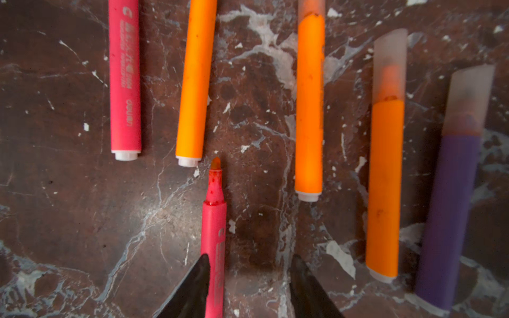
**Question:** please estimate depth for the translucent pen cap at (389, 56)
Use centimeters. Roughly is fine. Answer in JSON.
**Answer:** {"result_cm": 10}

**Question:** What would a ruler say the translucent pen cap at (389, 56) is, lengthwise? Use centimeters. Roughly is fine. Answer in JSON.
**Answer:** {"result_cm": 4}

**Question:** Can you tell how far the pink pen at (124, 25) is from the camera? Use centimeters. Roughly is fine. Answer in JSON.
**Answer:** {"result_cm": 11}

